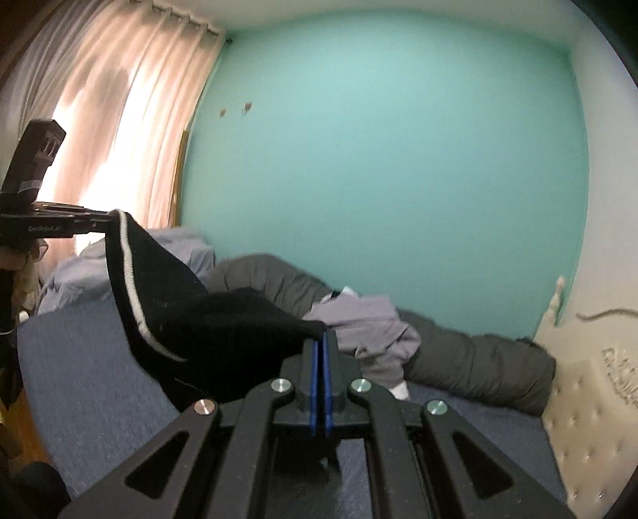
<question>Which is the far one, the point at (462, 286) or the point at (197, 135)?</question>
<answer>the point at (197, 135)</answer>
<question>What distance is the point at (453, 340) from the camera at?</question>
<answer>91.7 cm</answer>
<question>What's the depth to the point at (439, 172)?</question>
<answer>102.7 cm</answer>
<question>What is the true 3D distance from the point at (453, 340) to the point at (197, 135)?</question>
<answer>232.6 cm</answer>
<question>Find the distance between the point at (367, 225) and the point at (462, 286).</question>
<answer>57.8 cm</answer>
